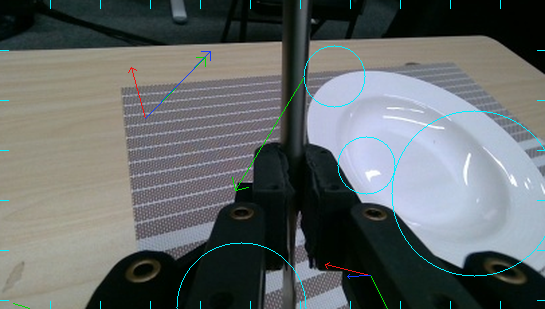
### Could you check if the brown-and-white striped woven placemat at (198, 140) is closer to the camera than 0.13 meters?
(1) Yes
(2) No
2

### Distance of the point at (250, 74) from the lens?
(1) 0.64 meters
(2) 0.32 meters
2

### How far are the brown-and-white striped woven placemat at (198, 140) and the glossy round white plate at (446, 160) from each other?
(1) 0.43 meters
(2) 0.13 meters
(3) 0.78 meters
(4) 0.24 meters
4

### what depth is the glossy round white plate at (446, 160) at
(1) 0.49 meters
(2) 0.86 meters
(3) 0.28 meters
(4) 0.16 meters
3

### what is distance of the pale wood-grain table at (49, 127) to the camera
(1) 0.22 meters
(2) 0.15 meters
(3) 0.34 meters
1

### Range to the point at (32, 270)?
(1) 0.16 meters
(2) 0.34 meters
1

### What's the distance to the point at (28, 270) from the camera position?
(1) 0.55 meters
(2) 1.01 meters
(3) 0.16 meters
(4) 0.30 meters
3

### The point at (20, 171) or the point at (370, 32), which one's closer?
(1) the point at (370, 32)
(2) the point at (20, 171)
2

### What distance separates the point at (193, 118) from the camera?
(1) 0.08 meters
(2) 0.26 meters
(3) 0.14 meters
2

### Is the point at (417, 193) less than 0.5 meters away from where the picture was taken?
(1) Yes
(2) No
1

